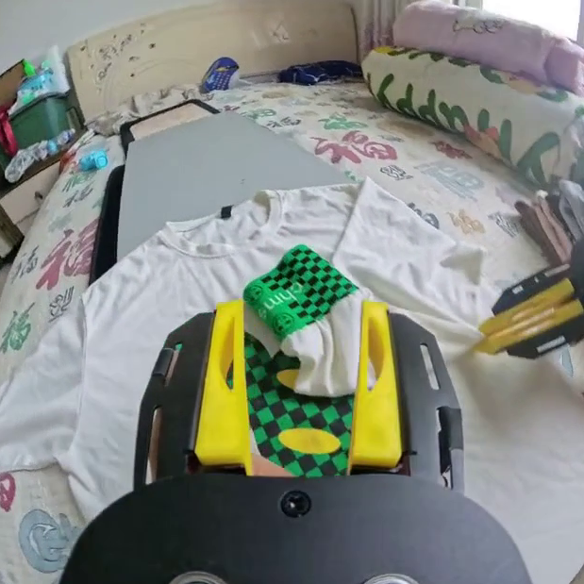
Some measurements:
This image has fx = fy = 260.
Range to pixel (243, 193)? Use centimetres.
88.4 centimetres
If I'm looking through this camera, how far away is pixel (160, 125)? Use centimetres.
176.3 centimetres
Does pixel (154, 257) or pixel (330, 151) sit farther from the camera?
Pixel (330, 151)
